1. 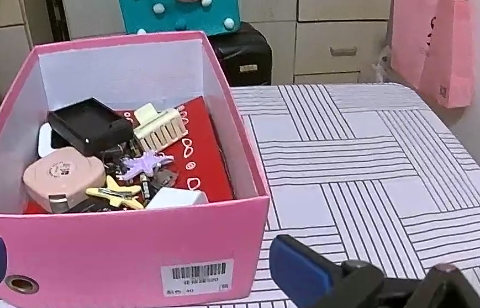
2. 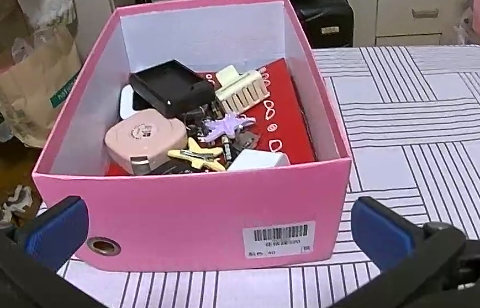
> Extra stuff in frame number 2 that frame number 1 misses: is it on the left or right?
Left.
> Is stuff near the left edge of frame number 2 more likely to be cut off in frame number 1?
Yes.
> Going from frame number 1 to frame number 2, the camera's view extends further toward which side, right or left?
Left.
